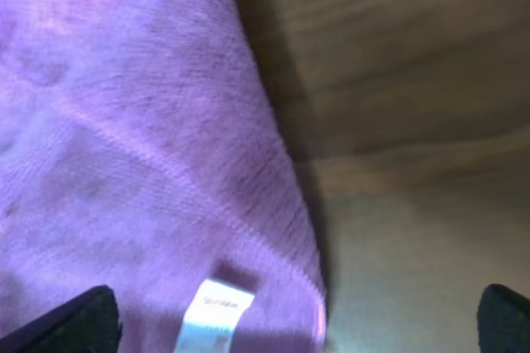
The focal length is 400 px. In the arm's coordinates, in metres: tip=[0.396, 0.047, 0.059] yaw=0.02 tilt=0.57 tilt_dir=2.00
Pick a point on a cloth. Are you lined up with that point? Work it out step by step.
Cloth: pixel (113, 162)
Where the gripper would land: (336, 273)
Error right in the picture ≈ -0.096 m
Error up in the picture ≈ 0.046 m
Picture right, in the arm's axes = (cos(yaw), sin(yaw)) = (cos(0.02), sin(0.02)) = (1.000, 0.020)
Picture up, in the arm's axes = (-sin(yaw), cos(yaw)) = (-0.020, 1.000)
Move = error right × picture right + error up × picture up = -0.096 × (1.000, 0.020) + 0.046 × (-0.020, 1.000) = (-0.097, 0.044) m
Goal = tip + move = (0.396, 0.047) + (-0.097, 0.044) = (0.299, 0.091) m
Distance to move = √((-0.097)² + 0.044²) = 0.107 m
Lined up (within 0.02 m)? 0.107 ≥ 0.02, so no
